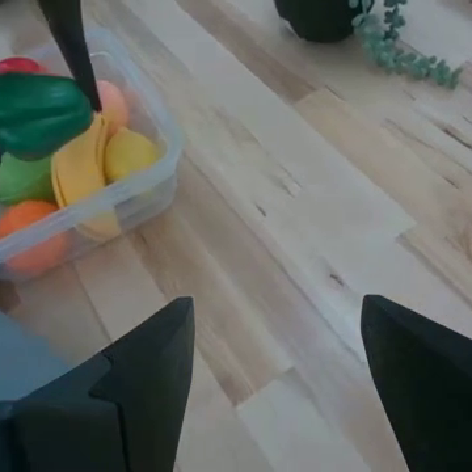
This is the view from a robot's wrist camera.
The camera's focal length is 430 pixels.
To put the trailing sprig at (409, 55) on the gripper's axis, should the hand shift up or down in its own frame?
up
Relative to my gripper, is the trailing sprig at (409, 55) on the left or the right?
right
